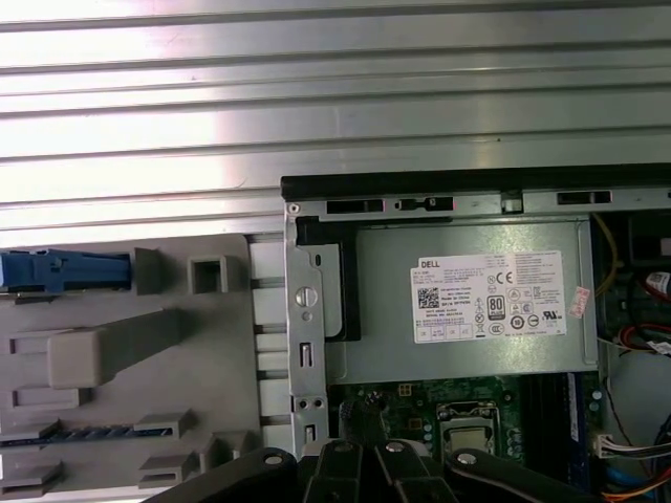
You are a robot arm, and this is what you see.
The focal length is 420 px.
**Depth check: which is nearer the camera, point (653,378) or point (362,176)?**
point (362,176)

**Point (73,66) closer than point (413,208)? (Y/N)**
N

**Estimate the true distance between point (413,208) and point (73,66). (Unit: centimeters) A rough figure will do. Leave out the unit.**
35

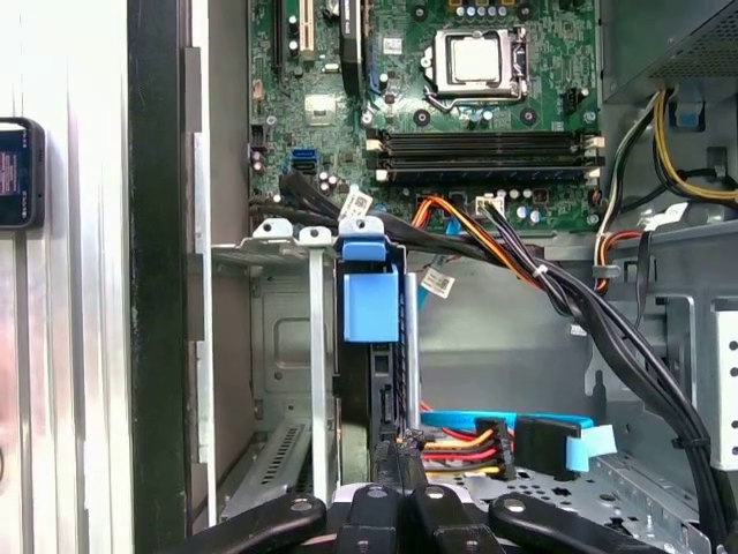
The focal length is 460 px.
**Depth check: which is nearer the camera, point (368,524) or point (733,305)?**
point (368,524)

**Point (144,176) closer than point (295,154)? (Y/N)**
Y

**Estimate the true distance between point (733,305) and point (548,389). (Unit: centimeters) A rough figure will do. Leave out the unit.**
15

